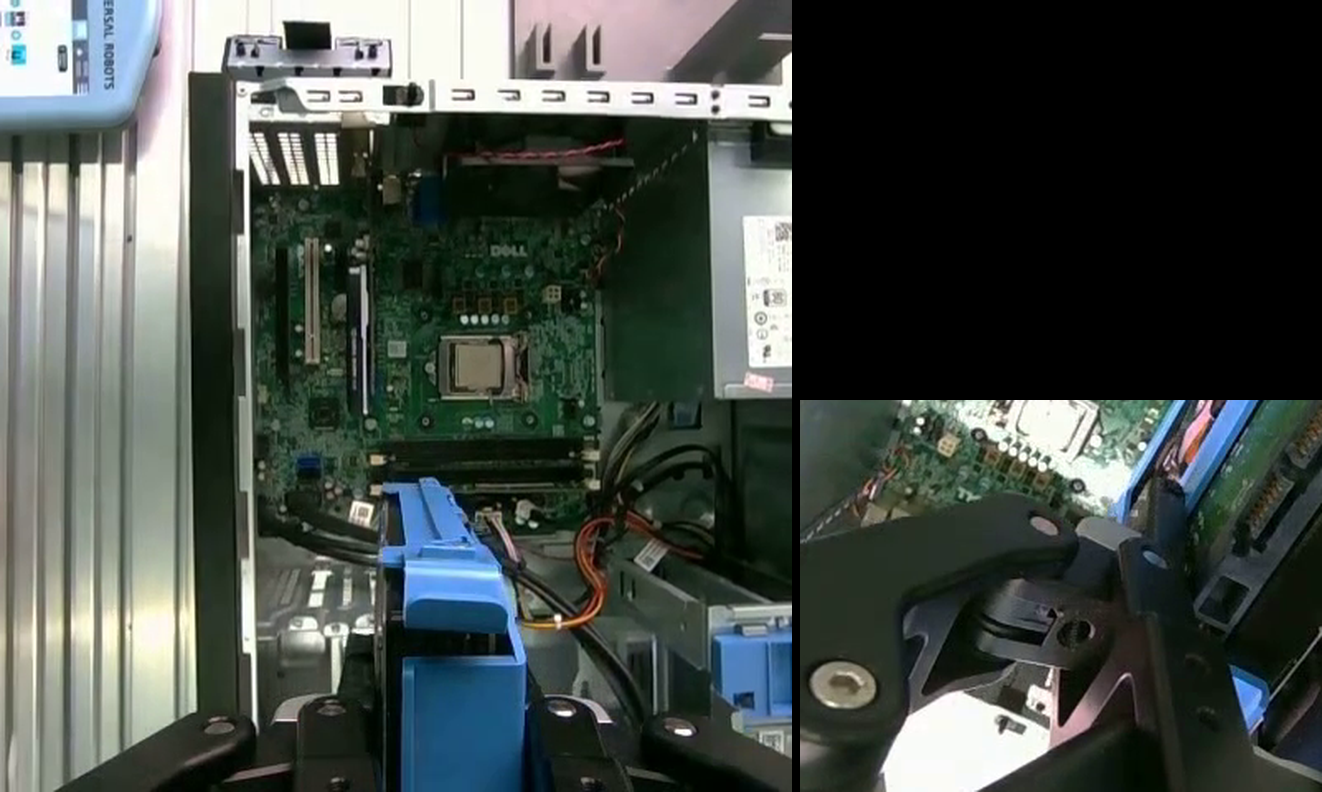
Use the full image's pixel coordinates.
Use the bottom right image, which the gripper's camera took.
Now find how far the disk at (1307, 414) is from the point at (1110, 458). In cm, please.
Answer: 35.8
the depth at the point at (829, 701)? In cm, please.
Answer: 7.0
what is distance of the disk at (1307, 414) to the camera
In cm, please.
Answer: 10.8
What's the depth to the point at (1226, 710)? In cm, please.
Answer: 8.4
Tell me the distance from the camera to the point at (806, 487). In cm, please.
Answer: 39.6
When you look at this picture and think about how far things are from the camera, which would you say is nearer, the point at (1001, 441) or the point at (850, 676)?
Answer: point at (850, 676)
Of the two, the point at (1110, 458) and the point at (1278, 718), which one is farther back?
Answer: point at (1110, 458)
